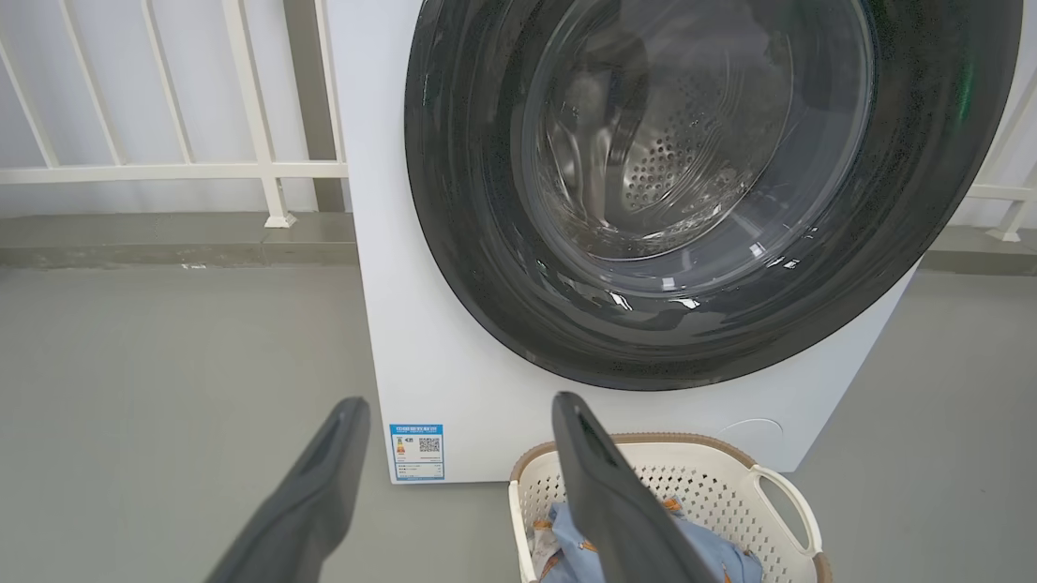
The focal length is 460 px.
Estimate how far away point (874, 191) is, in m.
0.389
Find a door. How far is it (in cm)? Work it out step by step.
Position in the image: (456, 235)
Edges: (413, 195), (963, 195)
Apparent size = 963 - 413 = 550 px
Actual size ≈ 46.6 cm
Distance = focal length × actual size / apparent size = 460 × 46.6 / 550 = 39.0 cm
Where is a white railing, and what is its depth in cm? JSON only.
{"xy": [109, 171], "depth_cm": 110.2}
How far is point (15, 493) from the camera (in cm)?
60.0
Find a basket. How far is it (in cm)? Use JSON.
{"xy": [775, 582], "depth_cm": 45.9}
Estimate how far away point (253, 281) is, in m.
1.106
